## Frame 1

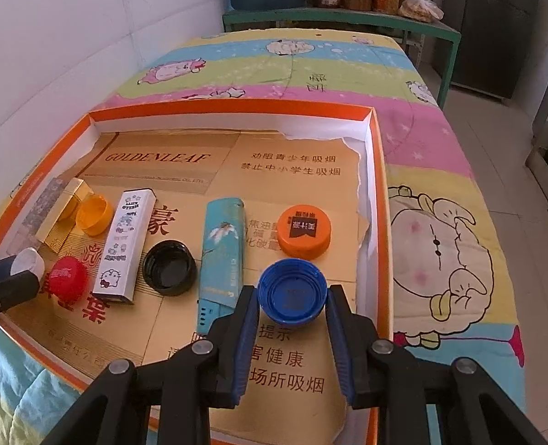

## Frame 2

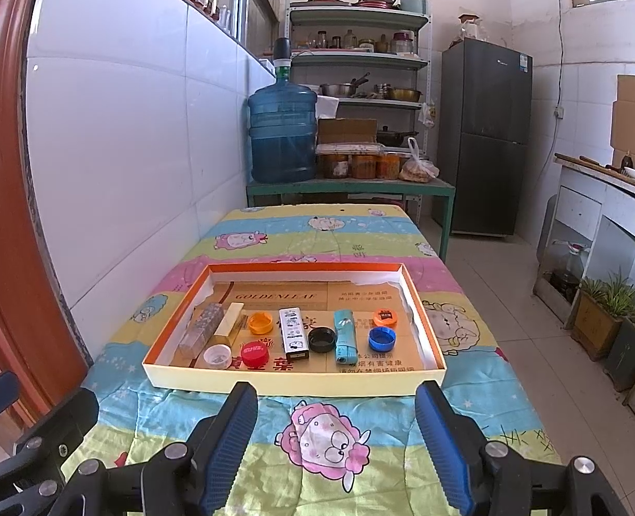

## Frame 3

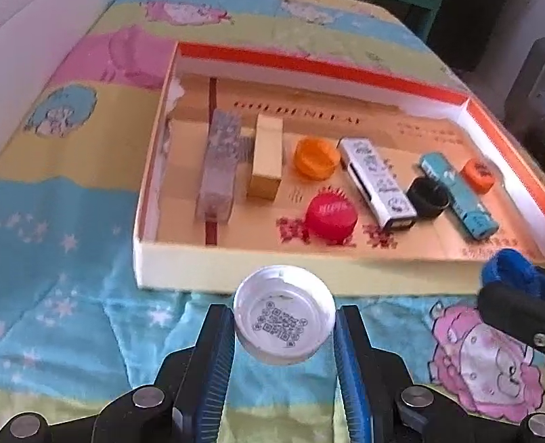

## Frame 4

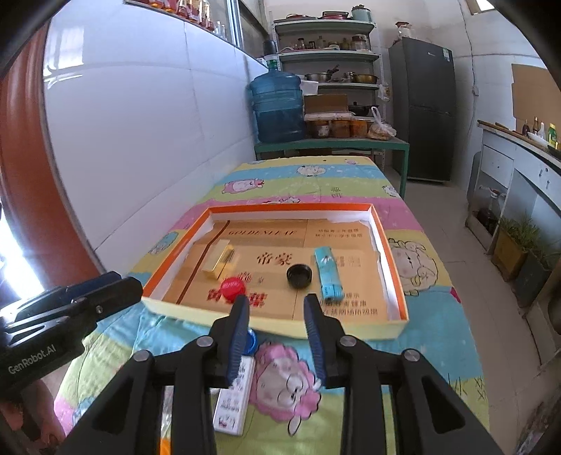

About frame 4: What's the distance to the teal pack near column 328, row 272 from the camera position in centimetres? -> It's about 24.6 cm away.
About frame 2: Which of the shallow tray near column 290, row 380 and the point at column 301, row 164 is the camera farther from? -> The point at column 301, row 164 lies farther out.
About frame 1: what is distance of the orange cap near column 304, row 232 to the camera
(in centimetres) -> 14.8 cm, roughly.
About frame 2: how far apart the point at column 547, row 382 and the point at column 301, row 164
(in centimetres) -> My estimate is 124.1 cm.
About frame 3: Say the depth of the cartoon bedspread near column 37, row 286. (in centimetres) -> Roughly 17.6 cm.
